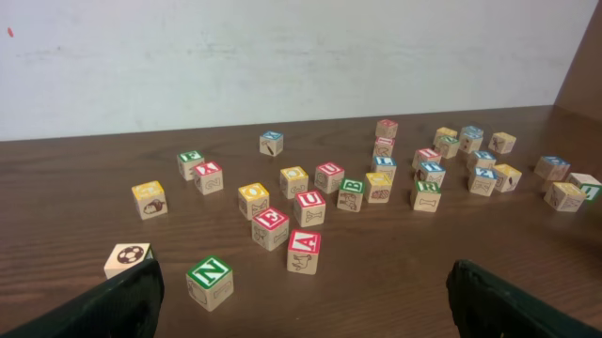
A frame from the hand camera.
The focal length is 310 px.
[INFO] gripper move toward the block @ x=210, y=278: 0.079 m to the left, 0.125 m down, 0.121 m forward
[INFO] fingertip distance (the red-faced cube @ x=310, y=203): 0.264 m
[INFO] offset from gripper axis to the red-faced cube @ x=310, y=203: 0.009 m to the right, 0.122 m down
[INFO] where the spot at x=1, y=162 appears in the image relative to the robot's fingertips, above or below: above
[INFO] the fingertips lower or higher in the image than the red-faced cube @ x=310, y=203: lower
